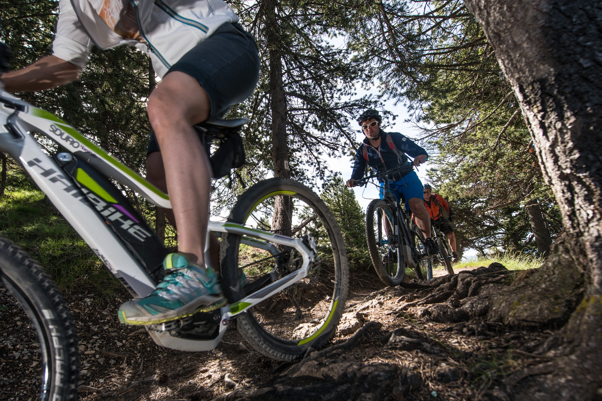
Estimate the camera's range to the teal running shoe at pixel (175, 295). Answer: 94.2 centimeters
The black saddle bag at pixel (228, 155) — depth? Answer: 123.1 centimeters
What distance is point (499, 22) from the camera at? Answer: 112.9 centimeters
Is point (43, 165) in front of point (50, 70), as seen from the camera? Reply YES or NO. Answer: YES
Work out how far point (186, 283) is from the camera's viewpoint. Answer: 96.5 centimeters
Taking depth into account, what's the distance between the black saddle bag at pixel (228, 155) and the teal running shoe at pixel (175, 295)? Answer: 50.2 centimeters
